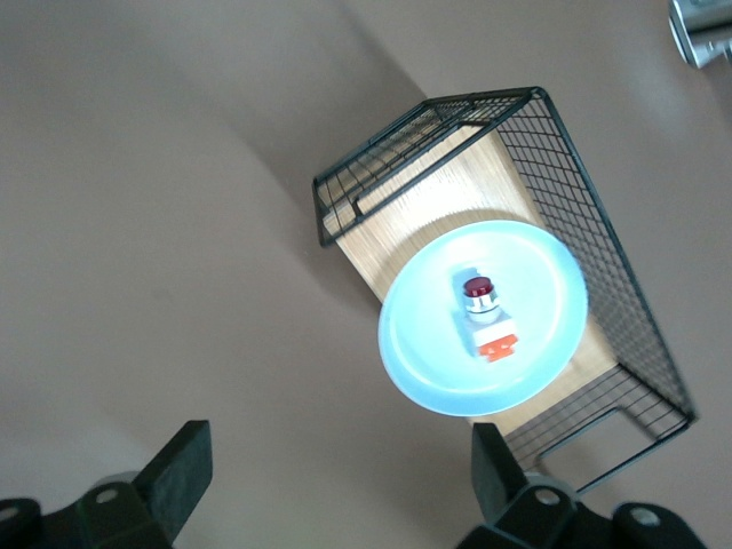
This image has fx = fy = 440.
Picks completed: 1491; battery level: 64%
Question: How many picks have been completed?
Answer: 1491 picks

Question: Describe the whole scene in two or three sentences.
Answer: A black wire basket with a light wooden base sits on a plain greyish surface, with a light blue plate on it. On the plate is a small push-button part with a dark red top, a white body and an orange-red piece at one end. Black gripper fingers show along the bottom edge, and part of a shiny metal object is in the top right corner.

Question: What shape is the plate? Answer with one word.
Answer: Round

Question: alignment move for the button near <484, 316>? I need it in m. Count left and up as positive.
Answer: [-0.105, 0.014]

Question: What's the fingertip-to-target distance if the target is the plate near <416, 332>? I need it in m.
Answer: 0.237

